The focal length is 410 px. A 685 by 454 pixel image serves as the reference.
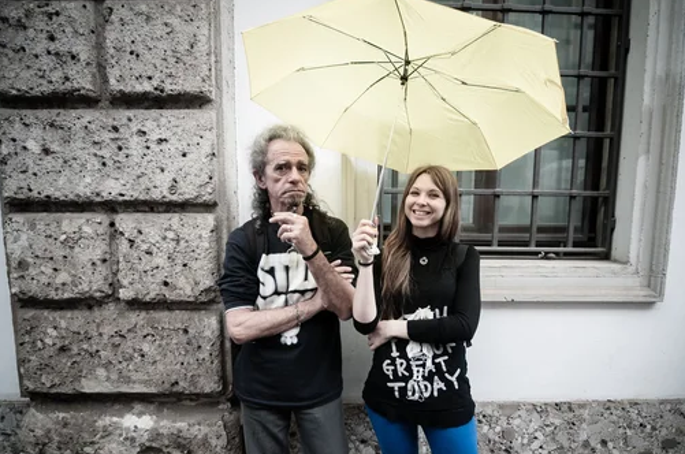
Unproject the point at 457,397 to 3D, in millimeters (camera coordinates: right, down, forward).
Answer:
(473, 700, 1645)

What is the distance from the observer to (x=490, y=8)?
254cm

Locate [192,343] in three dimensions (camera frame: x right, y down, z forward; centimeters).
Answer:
(-76, 60, 214)

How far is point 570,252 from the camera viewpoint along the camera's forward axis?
2.67 m

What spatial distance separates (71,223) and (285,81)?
1.35 meters

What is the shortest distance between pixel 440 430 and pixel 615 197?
196 cm

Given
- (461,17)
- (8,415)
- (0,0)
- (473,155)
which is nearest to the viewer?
(461,17)

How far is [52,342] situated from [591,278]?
3.02 m

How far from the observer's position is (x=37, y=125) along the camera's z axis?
2.12 m

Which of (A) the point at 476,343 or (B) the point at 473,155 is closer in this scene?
(B) the point at 473,155

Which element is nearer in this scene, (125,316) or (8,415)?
(125,316)

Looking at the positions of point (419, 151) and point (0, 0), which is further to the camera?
point (0, 0)

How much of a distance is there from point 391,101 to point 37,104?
1.79m

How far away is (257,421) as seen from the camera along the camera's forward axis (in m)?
1.80

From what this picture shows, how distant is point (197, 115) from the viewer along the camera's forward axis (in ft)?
6.85

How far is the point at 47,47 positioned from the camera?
6.84ft

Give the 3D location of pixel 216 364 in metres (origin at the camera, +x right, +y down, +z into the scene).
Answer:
(-0.64, 0.71, 2.13)

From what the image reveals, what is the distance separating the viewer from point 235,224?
2358 millimetres

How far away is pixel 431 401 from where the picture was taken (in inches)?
64.3

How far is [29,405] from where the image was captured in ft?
7.45

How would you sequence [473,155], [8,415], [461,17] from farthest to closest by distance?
1. [8,415]
2. [473,155]
3. [461,17]

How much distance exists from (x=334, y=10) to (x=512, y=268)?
1.81m

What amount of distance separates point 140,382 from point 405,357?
55.1 inches
